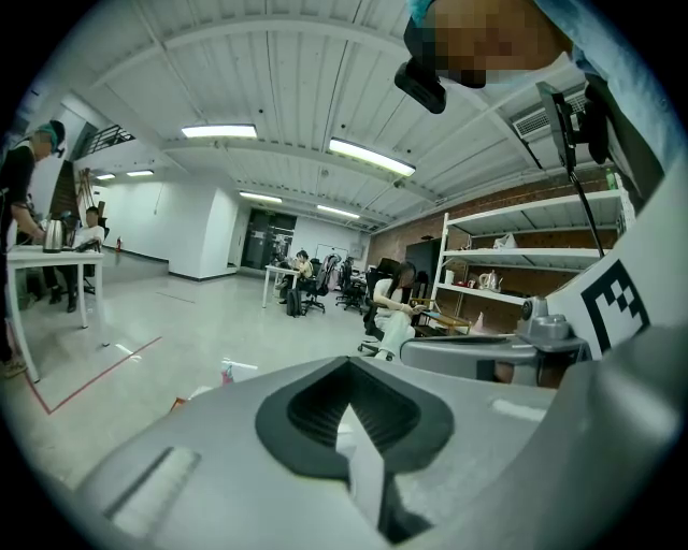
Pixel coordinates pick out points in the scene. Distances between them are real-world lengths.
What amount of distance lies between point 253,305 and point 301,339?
134.5 cm

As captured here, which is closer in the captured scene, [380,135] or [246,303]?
[380,135]

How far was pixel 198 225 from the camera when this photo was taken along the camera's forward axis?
9.662 ft

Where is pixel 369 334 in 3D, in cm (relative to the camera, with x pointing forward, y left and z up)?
(160.6, -22.8, -58.7)

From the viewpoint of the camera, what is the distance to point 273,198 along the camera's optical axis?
3727mm

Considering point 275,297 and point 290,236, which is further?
point 290,236

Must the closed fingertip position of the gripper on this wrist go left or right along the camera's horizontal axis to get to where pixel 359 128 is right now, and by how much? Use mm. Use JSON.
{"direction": "right", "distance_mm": 159}

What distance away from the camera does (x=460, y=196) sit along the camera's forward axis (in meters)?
2.290

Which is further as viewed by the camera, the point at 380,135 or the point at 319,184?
the point at 319,184

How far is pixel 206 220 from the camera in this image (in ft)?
9.852

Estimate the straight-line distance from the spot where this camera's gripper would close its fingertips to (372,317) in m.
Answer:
1.474

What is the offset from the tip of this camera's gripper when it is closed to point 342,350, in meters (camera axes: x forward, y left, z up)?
(1.738, 0.063, -0.826)

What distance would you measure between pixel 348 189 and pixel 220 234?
356.8 centimetres

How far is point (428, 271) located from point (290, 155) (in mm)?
2985

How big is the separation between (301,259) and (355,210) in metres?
2.494

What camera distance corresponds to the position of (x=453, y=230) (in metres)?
2.418

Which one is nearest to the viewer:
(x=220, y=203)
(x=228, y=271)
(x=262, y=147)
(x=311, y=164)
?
(x=262, y=147)

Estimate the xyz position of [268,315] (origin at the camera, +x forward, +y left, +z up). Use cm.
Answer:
(239.7, 124.5, -60.1)

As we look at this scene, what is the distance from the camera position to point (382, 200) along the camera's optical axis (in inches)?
150.91

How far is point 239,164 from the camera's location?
2.797 metres

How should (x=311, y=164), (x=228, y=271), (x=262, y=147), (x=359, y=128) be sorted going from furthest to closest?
(x=228, y=271)
(x=311, y=164)
(x=262, y=147)
(x=359, y=128)

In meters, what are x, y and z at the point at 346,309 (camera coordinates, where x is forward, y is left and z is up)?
(3.822, 0.006, -0.776)

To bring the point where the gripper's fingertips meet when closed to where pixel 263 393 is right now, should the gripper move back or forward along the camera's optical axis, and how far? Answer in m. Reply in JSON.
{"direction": "back", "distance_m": 0.037}

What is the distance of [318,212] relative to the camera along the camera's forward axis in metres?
4.654

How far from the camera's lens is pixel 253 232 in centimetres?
459.6

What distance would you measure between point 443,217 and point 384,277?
2.089 m

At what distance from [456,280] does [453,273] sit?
0.669 m
